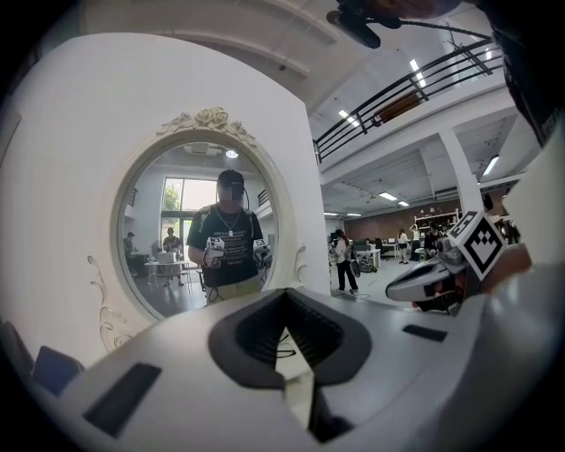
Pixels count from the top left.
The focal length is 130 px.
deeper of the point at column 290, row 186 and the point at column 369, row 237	the point at column 369, row 237
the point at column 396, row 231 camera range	16 feet
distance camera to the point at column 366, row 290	10 feet
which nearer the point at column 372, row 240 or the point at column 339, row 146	the point at column 339, row 146
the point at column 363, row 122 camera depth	7 feet
